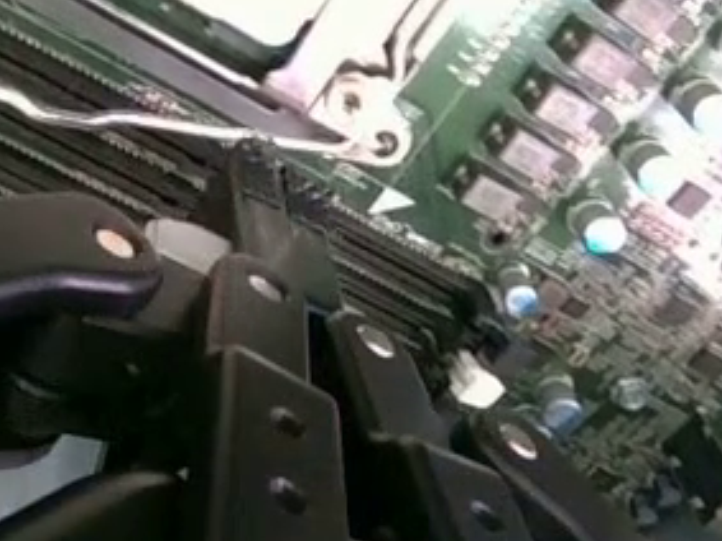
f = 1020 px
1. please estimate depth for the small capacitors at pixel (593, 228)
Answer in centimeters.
Approx. 20.1 cm.
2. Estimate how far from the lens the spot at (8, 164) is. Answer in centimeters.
Approx. 18.4 cm.
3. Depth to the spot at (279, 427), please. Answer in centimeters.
Approx. 9.3 cm.
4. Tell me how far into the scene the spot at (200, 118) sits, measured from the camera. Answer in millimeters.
Approx. 186 mm.
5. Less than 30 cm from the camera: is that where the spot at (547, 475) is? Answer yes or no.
Yes.
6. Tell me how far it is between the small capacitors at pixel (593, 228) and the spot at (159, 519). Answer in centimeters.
Approx. 13.6 cm.
